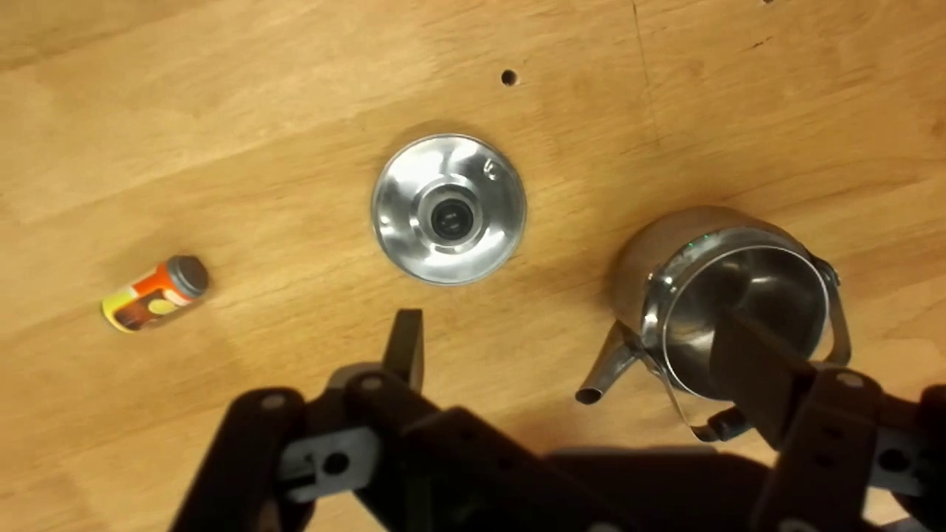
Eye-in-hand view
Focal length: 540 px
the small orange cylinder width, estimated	2.6 centimeters
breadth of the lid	9.5 centimeters
